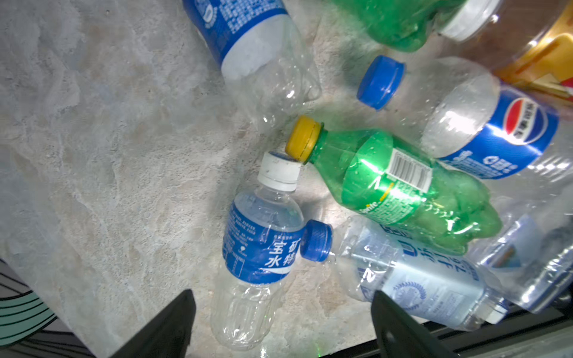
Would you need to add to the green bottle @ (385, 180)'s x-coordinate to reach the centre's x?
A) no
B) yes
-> A) no
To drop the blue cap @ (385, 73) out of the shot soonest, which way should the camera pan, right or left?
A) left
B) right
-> A) left
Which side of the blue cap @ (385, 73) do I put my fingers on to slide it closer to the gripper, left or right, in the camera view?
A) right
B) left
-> A) right
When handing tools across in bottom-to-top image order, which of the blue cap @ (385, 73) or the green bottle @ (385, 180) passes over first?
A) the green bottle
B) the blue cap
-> A) the green bottle
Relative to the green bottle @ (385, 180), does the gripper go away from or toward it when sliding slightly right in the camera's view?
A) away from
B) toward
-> B) toward
